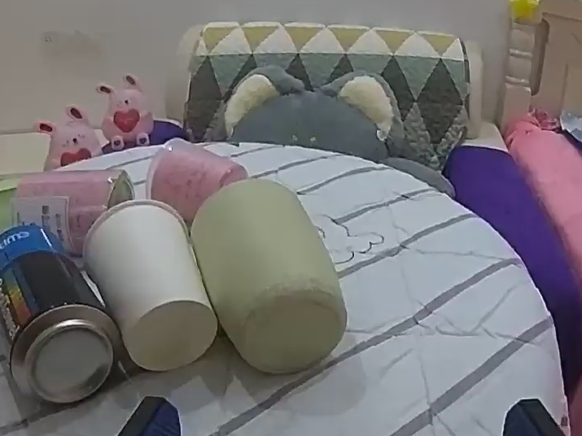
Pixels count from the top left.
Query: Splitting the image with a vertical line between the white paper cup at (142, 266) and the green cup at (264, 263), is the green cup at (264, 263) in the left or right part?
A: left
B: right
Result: B
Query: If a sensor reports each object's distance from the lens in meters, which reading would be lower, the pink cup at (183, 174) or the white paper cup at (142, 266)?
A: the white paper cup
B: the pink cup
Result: A
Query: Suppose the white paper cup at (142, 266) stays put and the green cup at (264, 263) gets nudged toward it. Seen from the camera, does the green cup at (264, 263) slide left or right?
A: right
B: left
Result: B
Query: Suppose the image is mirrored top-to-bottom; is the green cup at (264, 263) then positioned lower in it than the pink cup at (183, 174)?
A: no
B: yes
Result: A
